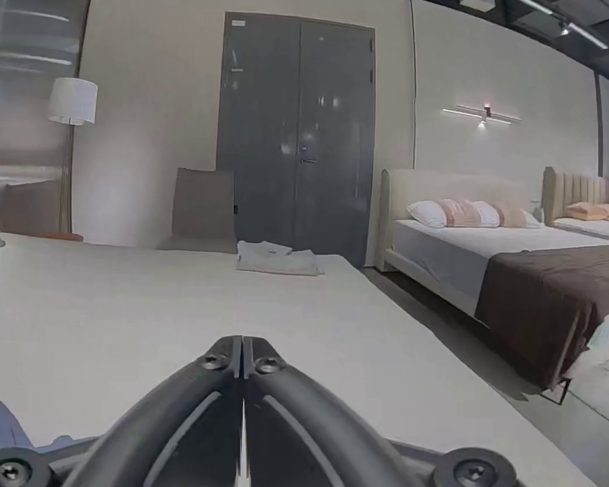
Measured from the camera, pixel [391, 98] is 296.2 centimeters away.
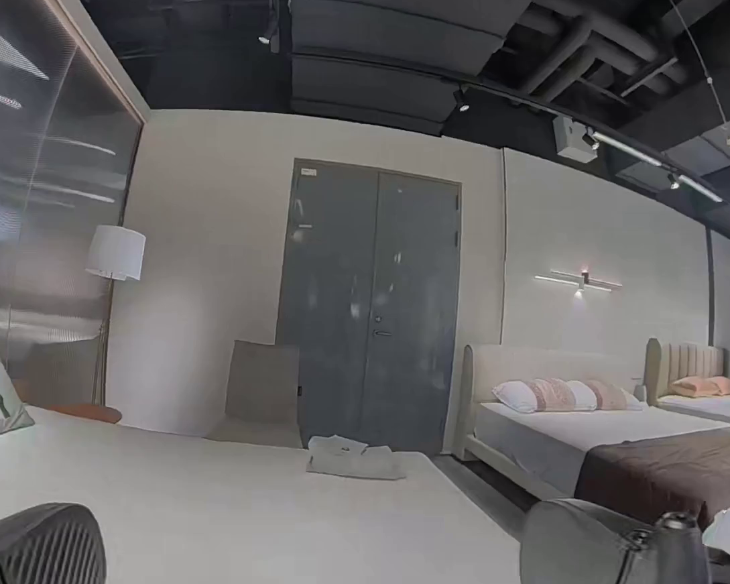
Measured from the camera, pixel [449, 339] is 311.9 centimeters away.
